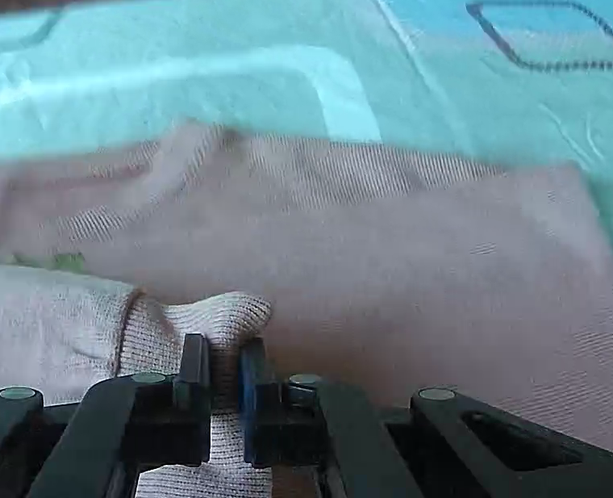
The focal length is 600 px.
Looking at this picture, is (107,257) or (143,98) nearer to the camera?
(107,257)

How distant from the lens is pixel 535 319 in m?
0.196

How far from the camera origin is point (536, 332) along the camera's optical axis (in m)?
0.193

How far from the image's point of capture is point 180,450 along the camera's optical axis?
0.096 meters

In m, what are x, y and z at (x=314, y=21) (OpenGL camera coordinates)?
(0.007, 0.148, -0.376)

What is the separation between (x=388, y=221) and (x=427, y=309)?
0.149 ft

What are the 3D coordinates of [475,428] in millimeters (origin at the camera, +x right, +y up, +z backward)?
(26, -27, -85)

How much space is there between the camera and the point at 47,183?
0.870 feet

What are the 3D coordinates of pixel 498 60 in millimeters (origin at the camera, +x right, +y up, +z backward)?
(116, 108, -332)

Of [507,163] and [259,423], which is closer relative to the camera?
[259,423]

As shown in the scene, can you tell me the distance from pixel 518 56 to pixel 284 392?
0.991 ft

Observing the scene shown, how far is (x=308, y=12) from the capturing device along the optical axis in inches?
15.28

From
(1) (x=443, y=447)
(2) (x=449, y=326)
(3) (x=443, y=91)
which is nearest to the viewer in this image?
(1) (x=443, y=447)

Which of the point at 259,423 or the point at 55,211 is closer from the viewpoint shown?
the point at 259,423

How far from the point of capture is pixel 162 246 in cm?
23.0

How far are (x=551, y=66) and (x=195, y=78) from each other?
21.1 cm

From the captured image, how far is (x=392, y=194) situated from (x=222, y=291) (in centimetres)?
8.4

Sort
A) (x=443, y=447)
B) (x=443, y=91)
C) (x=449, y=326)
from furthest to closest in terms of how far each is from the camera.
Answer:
(x=443, y=91), (x=449, y=326), (x=443, y=447)

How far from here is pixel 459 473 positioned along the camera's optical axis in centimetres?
7.3

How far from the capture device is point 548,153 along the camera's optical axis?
27.4 centimetres

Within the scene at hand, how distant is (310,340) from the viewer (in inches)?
7.77

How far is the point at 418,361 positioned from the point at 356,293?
34 mm
